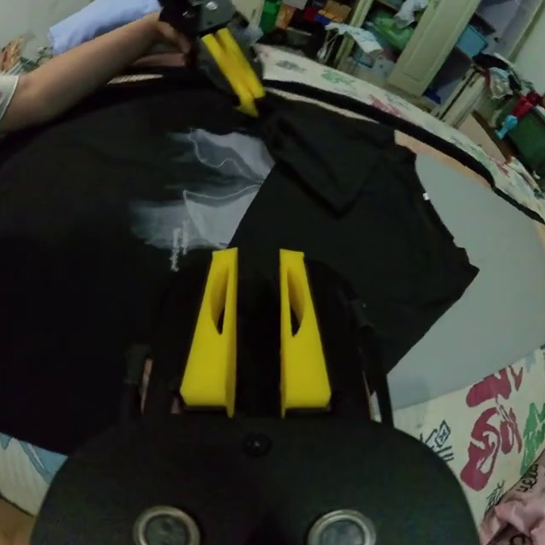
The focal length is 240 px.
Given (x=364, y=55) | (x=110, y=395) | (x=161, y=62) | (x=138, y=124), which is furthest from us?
(x=364, y=55)

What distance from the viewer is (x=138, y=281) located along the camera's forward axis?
25.3cm

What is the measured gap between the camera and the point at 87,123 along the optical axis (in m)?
0.331

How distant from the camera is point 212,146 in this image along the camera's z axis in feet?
1.188

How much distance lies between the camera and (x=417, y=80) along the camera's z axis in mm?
2238

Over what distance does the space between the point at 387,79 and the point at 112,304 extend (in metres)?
3.664

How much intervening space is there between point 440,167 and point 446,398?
63.3 centimetres

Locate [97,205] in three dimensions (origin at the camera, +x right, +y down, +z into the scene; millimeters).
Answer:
(-244, -91, 275)

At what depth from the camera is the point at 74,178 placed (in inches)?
11.08

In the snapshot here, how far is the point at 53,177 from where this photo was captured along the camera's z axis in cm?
27.2

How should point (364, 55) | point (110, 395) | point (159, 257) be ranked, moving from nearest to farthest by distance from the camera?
point (110, 395) < point (159, 257) < point (364, 55)

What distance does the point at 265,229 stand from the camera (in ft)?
1.038

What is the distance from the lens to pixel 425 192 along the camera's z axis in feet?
1.521

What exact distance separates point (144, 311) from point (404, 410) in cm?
34.9

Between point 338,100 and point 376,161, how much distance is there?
282 mm

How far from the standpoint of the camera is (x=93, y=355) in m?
0.208

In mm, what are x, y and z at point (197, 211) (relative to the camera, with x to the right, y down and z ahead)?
(-100, -81, 306)

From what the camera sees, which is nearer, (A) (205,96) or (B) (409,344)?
(B) (409,344)

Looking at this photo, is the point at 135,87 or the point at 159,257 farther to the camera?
the point at 135,87

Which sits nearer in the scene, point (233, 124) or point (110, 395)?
point (110, 395)

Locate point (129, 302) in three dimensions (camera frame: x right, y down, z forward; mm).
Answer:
(-158, 35, 241)

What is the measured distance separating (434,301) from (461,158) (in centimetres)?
74.6

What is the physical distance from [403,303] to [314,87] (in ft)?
2.024
